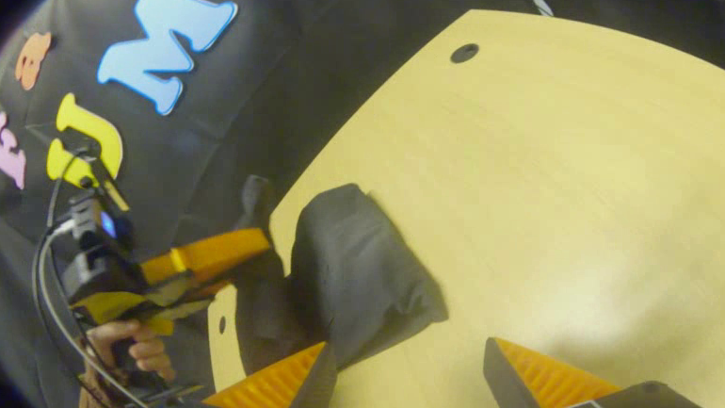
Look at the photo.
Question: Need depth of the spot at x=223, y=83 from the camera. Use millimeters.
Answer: 641

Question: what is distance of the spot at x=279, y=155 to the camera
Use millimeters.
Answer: 788

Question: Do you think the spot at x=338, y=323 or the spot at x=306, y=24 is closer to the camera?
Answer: spot at x=338, y=323

